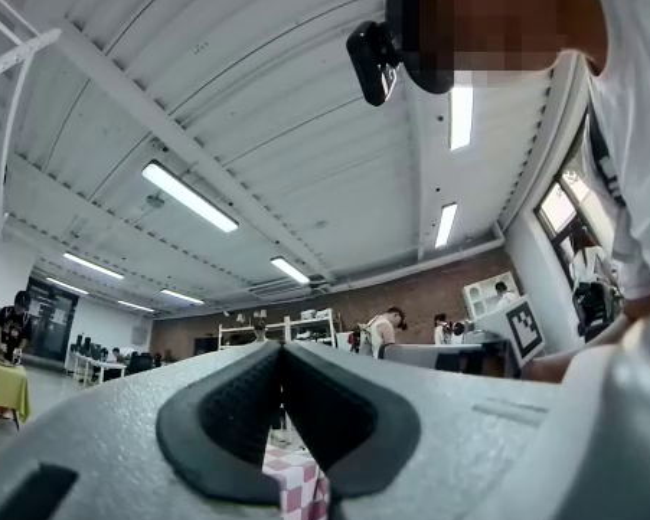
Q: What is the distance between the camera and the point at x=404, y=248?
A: Estimated at 4.35 m.
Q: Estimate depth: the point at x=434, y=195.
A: Estimated at 2.98 m.
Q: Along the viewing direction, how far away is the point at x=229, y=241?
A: It's about 3.23 m away.
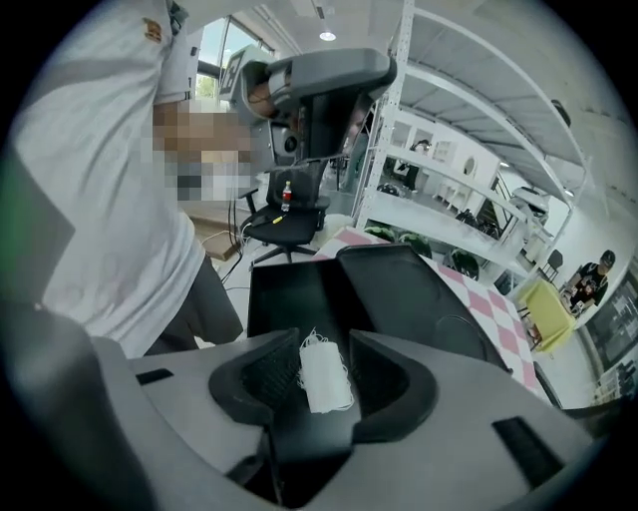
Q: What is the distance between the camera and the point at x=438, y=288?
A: Estimated at 0.18 m.
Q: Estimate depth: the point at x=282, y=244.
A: Estimated at 0.83 m.
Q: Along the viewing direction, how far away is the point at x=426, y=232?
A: It's about 0.83 m away.
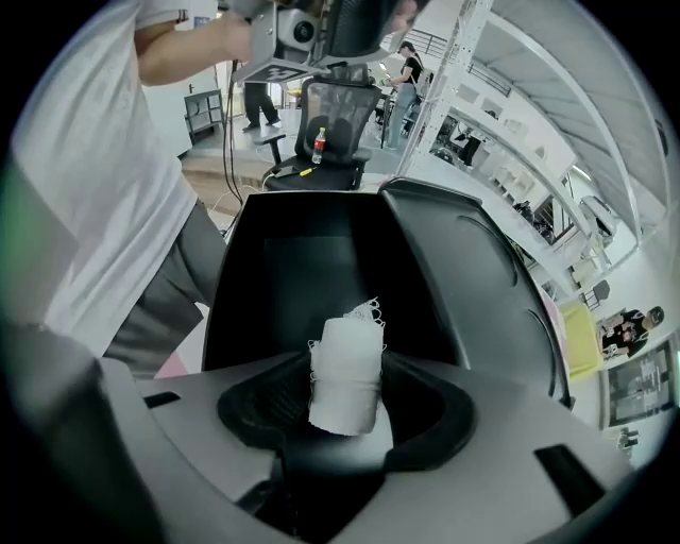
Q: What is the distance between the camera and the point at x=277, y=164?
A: Estimated at 0.84 m.
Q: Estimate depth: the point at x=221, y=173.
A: Estimated at 1.05 m.
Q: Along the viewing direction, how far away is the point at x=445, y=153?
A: It's about 1.02 m away.
